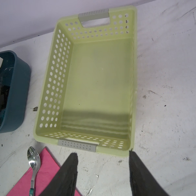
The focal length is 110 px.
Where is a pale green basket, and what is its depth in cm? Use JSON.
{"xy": [52, 84], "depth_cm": 28.2}
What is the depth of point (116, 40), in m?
0.329
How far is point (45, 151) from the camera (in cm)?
30.5
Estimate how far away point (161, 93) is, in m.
0.267
